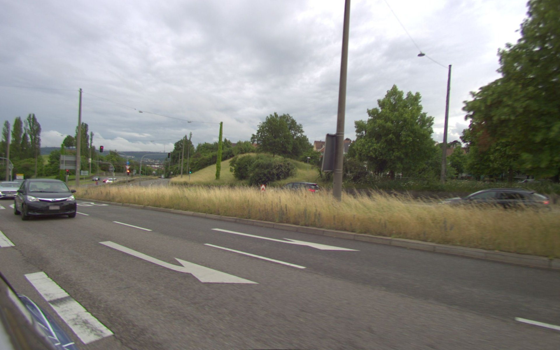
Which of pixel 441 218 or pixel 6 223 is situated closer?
pixel 441 218

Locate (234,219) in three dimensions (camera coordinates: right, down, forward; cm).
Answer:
(-164, 172, 1143)

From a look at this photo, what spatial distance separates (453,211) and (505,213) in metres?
1.66

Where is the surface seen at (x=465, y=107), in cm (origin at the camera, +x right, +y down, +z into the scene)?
(497, -170, 760)

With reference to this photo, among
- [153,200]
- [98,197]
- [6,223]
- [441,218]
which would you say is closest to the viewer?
[441,218]

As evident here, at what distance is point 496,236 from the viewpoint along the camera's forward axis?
6.82m

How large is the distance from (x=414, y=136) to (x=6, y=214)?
98.2 feet

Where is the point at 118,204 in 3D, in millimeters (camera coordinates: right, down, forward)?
(-10197, 1949, 18834)

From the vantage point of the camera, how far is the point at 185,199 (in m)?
15.4

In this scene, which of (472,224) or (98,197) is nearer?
(472,224)

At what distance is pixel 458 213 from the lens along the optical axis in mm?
9586

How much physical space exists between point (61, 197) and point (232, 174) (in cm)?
4109

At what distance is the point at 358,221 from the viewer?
859cm

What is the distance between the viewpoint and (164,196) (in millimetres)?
16895

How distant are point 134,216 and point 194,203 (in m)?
2.75

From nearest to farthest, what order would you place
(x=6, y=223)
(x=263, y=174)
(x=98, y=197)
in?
(x=6, y=223) → (x=98, y=197) → (x=263, y=174)

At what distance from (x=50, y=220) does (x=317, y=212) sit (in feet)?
32.5

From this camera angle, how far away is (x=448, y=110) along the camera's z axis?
92.3 feet

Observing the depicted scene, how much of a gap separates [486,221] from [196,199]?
38.0 feet

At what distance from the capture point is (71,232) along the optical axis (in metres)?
8.33

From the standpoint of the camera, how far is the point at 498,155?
76.5 feet

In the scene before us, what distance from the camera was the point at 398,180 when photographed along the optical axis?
1173 inches

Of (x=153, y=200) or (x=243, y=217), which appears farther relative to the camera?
(x=153, y=200)
